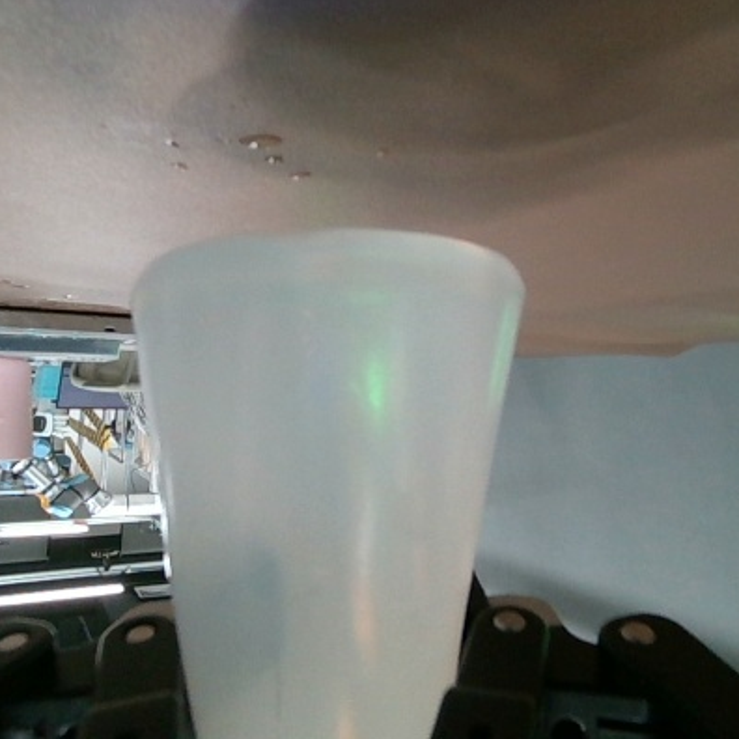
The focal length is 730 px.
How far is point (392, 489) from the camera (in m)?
0.106
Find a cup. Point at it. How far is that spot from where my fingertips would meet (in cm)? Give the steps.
Where the fingertips would meet: at (356, 557), depth ~ 16.4 cm
Cup: at (327, 370), depth ~ 10.3 cm
Forward = object depth - fingertip depth = 10.3 - 16.4 = -6.1 cm
Right of the fingertips ~ 0.0 cm
Down from the fingertips ~ -4.9 cm
Straight-line distance = sqrt(forward**2 + right**2 + down**2) = sqrt((-6.1)**2 + 0.0**2 + (-4.9)**2) = 7.8 cm
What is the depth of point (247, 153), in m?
0.161
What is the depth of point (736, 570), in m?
1.405
